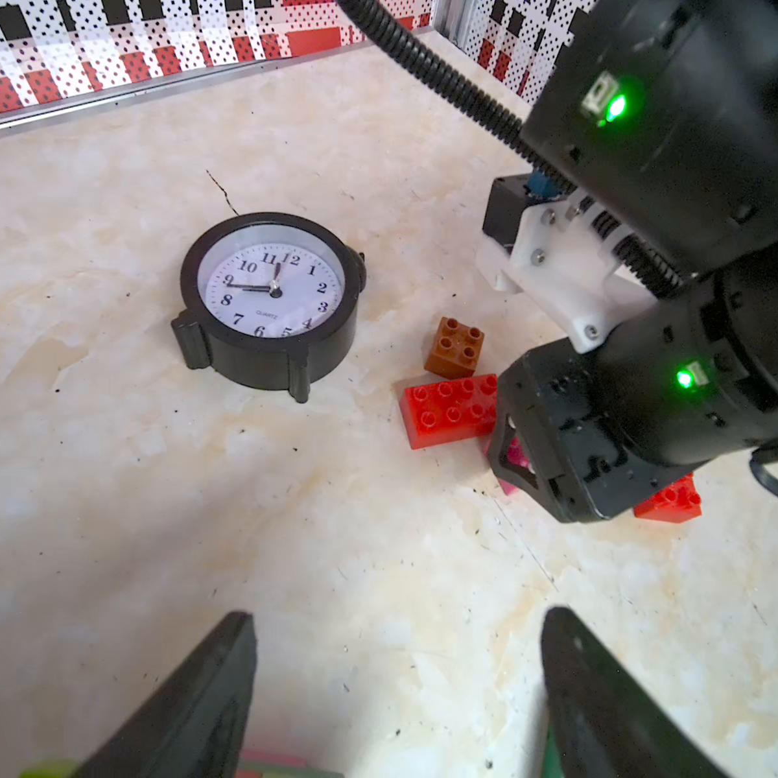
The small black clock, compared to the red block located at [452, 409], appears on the left side in the image.
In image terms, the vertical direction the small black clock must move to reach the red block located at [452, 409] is down.
